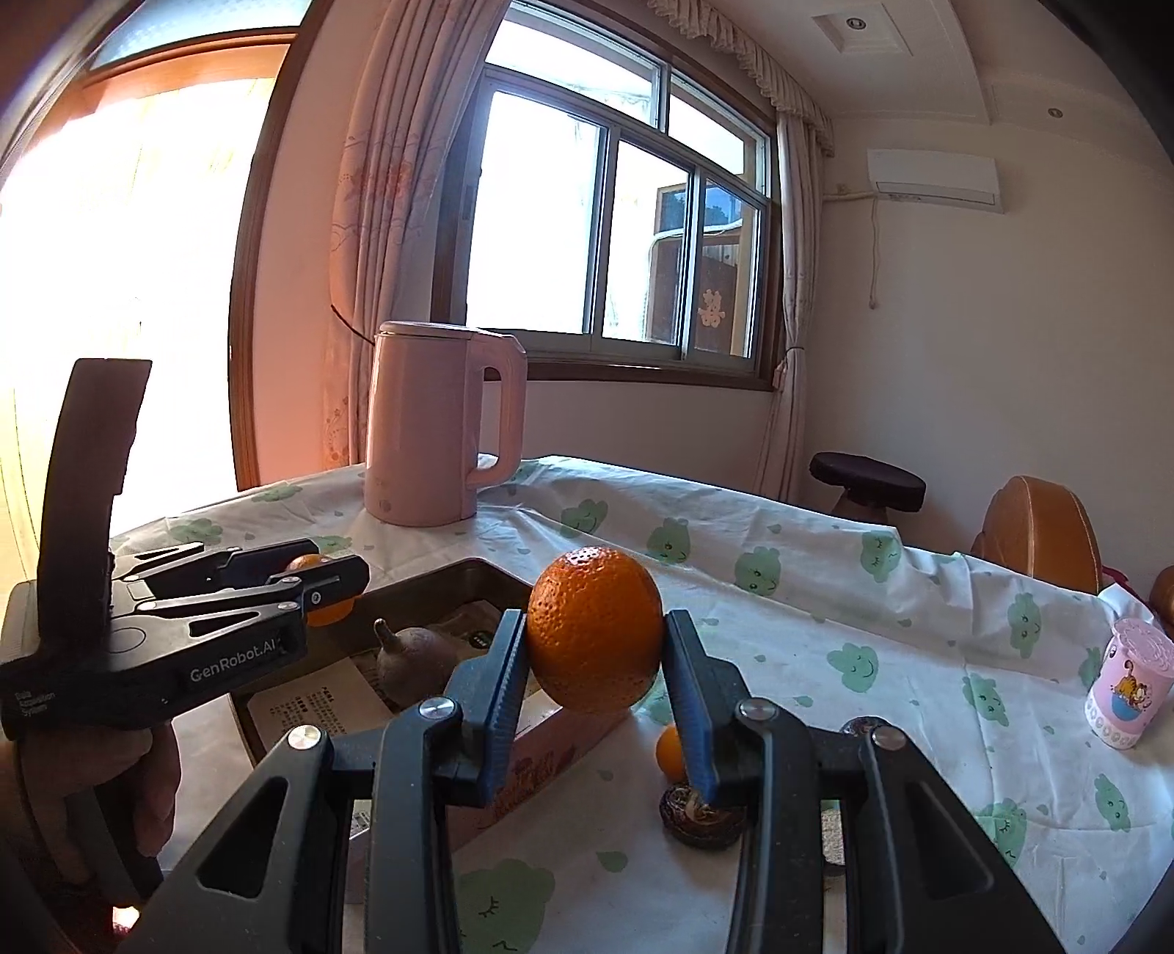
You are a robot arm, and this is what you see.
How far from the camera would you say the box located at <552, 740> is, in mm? About 183 mm
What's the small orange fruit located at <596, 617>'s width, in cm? About 3.4 cm
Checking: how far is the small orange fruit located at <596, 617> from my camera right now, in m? About 0.105 m
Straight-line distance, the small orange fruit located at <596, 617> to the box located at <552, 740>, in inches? About 4.4 in
